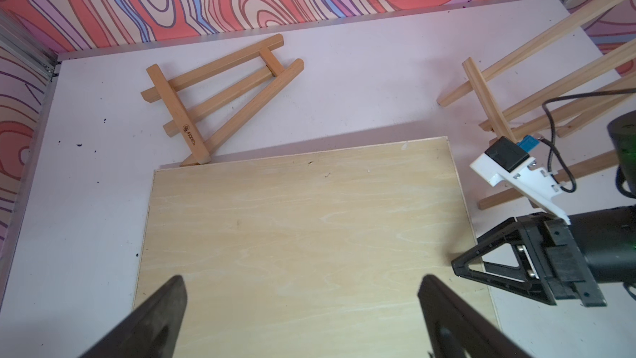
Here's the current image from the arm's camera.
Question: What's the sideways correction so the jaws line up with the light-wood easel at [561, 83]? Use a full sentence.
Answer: Lining my fingers up with the light-wood easel at [561, 83] takes a sideways move of 32.6 cm to the right.

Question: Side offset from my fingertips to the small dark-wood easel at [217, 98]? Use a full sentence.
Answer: Compared with the fingertips, the small dark-wood easel at [217, 98] sits off to the side by 15.2 cm to the left.

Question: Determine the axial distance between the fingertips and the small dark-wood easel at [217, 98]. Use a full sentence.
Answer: Along the tool axis, the small dark-wood easel at [217, 98] sits beyond the tool tip by 37.1 cm.

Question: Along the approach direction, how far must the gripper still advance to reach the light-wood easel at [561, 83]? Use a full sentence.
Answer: For the fingertips to be even with the light-wood easel at [561, 83], the arm must advance 24.2 cm.

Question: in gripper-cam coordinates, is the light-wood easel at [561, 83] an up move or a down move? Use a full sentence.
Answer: Per the wrist feed, pointing the jaws at the light-wood easel at [561, 83] needs a move up.

